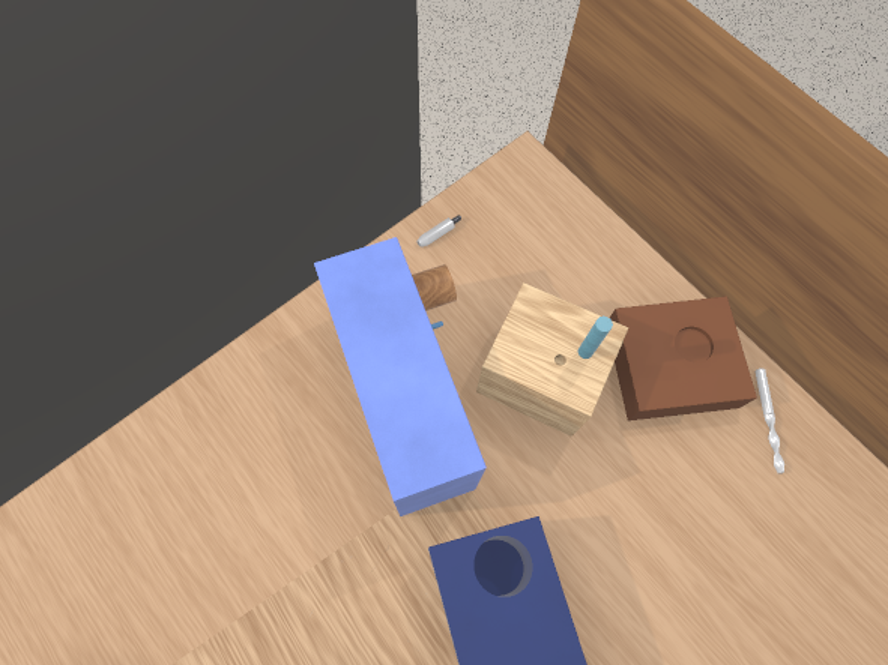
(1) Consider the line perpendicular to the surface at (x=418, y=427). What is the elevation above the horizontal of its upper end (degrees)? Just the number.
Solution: 90
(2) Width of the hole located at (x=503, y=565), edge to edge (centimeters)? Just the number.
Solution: 4.2
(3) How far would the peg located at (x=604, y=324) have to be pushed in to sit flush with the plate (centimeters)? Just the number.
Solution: 5.6
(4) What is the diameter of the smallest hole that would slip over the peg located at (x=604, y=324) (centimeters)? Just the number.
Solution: 1.2
